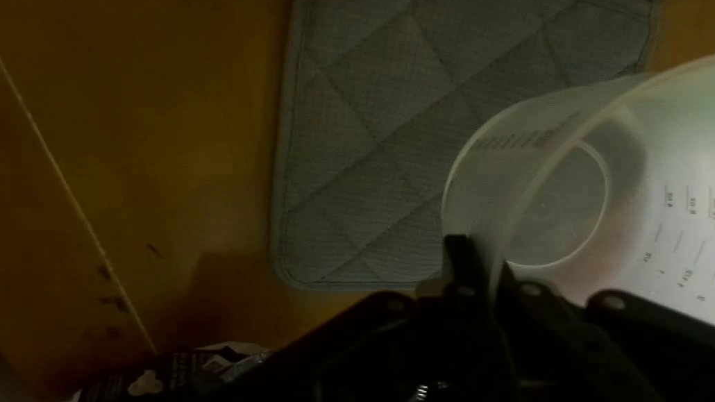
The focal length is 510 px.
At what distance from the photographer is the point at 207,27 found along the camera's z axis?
0.241 meters

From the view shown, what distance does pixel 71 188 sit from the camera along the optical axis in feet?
0.880

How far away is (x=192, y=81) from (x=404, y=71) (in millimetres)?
107

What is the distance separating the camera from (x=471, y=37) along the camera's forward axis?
26.7 centimetres

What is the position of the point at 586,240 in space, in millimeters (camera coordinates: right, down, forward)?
(102, 18, 222)

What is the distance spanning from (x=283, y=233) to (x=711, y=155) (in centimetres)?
21.7

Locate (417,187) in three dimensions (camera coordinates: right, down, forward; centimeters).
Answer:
(3.7, -0.8, 30.9)

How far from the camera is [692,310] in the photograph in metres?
0.196

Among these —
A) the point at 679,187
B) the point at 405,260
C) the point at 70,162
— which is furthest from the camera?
the point at 405,260

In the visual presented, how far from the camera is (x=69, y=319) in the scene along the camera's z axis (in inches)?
12.20

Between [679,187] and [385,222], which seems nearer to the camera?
[679,187]

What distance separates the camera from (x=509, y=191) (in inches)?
5.62

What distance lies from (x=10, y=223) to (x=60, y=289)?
4.7cm

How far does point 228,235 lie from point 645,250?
0.713 ft

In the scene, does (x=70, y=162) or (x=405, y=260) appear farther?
(x=405, y=260)

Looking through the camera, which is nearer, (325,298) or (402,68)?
(402,68)

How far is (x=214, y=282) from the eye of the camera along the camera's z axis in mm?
318

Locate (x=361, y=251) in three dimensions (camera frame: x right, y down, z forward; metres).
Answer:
(0.003, 0.033, 0.327)

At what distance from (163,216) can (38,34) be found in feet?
0.343

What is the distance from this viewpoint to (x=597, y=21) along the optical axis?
27.6 centimetres

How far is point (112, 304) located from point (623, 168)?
28.6 centimetres

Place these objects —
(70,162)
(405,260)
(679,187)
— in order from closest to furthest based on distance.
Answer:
(679,187)
(70,162)
(405,260)

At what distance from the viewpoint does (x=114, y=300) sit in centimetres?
30.9
